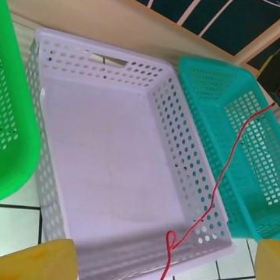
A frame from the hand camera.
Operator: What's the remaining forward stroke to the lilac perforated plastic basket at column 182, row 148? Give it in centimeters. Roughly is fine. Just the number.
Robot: 40
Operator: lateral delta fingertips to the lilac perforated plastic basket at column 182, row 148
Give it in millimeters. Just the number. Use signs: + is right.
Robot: 31
